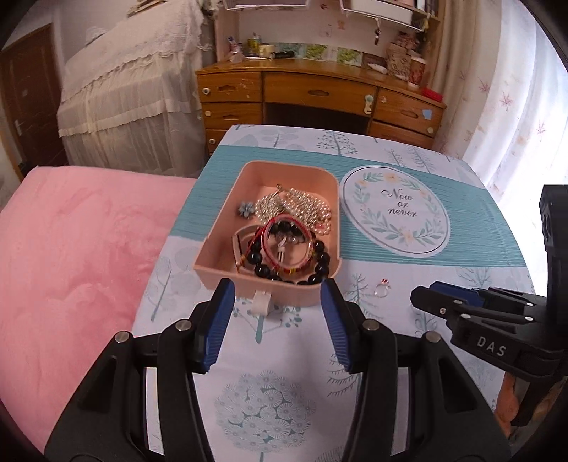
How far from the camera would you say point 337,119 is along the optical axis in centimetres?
90.4

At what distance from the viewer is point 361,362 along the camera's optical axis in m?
0.062

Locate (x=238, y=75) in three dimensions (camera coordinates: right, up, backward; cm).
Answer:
(-18.1, 66.6, -81.2)

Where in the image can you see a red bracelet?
[288, 245]

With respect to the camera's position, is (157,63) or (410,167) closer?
(410,167)

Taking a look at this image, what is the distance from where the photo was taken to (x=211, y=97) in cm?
90.5

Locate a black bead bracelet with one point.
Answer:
[320,267]

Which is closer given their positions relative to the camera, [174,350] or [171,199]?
[174,350]

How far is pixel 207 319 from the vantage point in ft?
0.264

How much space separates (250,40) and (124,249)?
1.364 metres

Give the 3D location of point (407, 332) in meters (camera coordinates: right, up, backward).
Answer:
(0.141, -0.119, -0.187)

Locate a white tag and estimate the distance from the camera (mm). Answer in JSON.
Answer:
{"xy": [262, 302], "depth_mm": 187}

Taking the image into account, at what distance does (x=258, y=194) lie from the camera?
0.317 meters

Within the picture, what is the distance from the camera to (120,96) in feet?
2.713

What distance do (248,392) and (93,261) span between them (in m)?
0.465

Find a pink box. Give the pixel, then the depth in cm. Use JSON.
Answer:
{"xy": [217, 241], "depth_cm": 22.8}

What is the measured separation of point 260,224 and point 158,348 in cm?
22.5

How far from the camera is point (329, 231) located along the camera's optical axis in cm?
27.4

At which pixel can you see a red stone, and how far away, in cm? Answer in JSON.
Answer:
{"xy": [382, 290], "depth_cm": 22.3}

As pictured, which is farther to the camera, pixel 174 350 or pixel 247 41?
pixel 247 41

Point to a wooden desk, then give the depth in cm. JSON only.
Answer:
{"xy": [320, 96], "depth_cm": 83.4}

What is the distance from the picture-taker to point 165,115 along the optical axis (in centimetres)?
89.3

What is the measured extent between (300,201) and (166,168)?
1.191 meters
